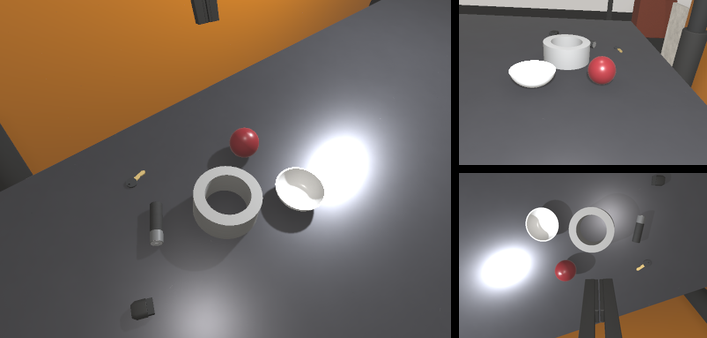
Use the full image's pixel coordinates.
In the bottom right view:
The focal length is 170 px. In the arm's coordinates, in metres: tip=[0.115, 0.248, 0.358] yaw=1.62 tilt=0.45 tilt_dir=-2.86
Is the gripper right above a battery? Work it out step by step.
Battery: pixel (638, 228)
Where the gripper would land: (610, 231)
Offset right in the picture ≈ 0.070 m
Offset up in the picture ≈ 0.004 m
Picture right, in the arm's axes = (cos(yaw), sin(yaw)) = (cos(1.62), sin(1.62)) = (-0.049, 0.999)
Picture up, in the arm's axes = (-sin(yaw), cos(yaw)) = (-0.999, -0.049)
Move = offset right * picture right + offset up * picture up = 0.070 * (-0.049, 0.999) + 0.004 * (-0.999, -0.049) = (-0.007, 0.070) m
New position = tip + move = (0.115, 0.248) + (-0.007, 0.070) = (0.108, 0.318) m
Distance to move = sqrt((-0.007)^2 + 0.070^2) = 0.070 m
Lined up (within 0.02 m)? 0.070 >= 0.02, so no
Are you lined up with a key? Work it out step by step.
Key: pixel (644, 264)
Where the gripper would land: (610, 231)
Offset right in the picture ≈ 0.087 m
Offset up in the picture ≈ -0.096 m
Picture right, in the arm's axes = (cos(yaw), sin(yaw)) = (cos(1.62), sin(1.62)) = (-0.049, 0.999)
Picture up, in the arm's axes = (-sin(yaw), cos(yaw)) = (-0.999, -0.049)
Move = offset right * picture right + offset up * picture up = 0.087 * (-0.049, 0.999) + (-0.096) * (-0.999, -0.049) = (0.092, 0.092) m
New position = tip + move = (0.115, 0.248) + (0.092, 0.092) = (0.207, 0.340) m
Distance to move = sqrt(0.092^2 + 0.092^2) = 0.130 m
Lined up (within 0.02 m)? 0.130 >= 0.02, so no
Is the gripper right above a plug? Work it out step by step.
Plug: pixel (658, 180)
Where the gripper would land: (610, 231)
Offset right in the picture ≈ 0.118 m
Offset up in the picture ≈ 0.122 m
Picture right, in the arm's axes = (cos(yaw), sin(yaw)) = (cos(1.62), sin(1.62)) = (-0.049, 0.999)
Picture up, in the arm's axes = (-sin(yaw), cos(yaw)) = (-0.999, -0.049)
Move = offset right * picture right + offset up * picture up = 0.118 * (-0.049, 0.999) + 0.122 * (-0.999, -0.049) = (-0.128, 0.112) m
New position = tip + move = (0.115, 0.248) + (-0.128, 0.112) = (-0.013, 0.360) m
Distance to move = sqrt((-0.128)^2 + 0.112^2) = 0.170 m
Lined up (within 0.02 m)? 0.170 >= 0.02, so no
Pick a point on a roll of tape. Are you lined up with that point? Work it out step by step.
Roll of tape: pixel (579, 236)
Where the gripper would land: (610, 231)
Offset right in the picture ≈ -0.082 m
Offset up in the picture ≈ -0.013 m
Picture right, in the arm's axes = (cos(yaw), sin(yaw)) = (cos(1.62), sin(1.62)) = (-0.049, 0.999)
Picture up, in the arm's axes = (-sin(yaw), cos(yaw)) = (-0.999, -0.049)
Move = offset right * picture right + offset up * picture up = -0.082 * (-0.049, 0.999) + (-0.013) * (-0.999, -0.049) = (0.017, -0.081) m
New position = tip + move = (0.115, 0.248) + (0.017, -0.081) = (0.132, 0.167) m
Distance to move = sqrt(0.017^2 + (-0.081)^2) = 0.083 m
Lined up (within 0.02 m)? 0.083 >= 0.02, so no
